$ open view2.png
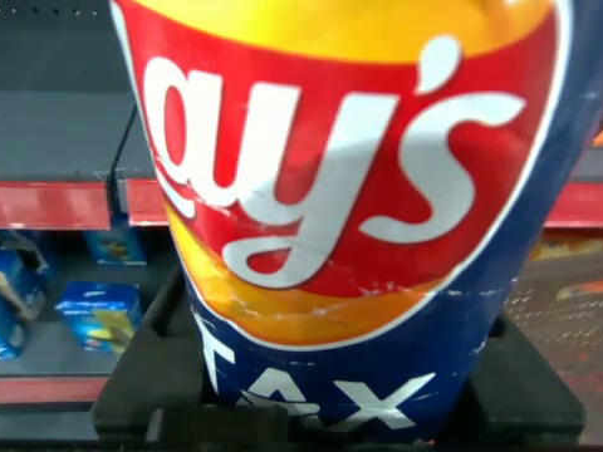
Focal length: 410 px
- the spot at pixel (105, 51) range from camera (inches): 18.1
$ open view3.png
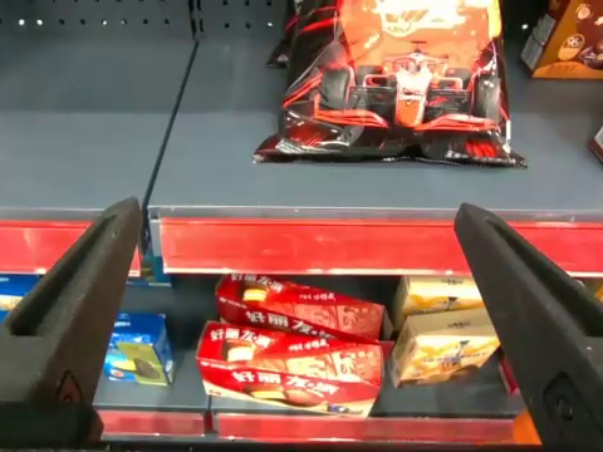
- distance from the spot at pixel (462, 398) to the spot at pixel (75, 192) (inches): 22.9
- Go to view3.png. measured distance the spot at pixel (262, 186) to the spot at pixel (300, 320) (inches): 11.5
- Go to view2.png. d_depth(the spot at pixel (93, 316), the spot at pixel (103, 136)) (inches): 8.2
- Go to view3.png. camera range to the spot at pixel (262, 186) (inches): 12.0
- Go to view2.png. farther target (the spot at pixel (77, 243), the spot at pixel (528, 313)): spot at pixel (77, 243)
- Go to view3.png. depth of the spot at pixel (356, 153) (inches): 12.6
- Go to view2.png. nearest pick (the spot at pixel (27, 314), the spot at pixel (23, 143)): spot at pixel (23, 143)
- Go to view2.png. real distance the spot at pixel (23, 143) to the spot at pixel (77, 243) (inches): 18.1
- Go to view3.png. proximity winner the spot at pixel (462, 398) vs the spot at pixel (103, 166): spot at pixel (103, 166)
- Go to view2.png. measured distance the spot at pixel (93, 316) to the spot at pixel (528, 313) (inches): 21.3
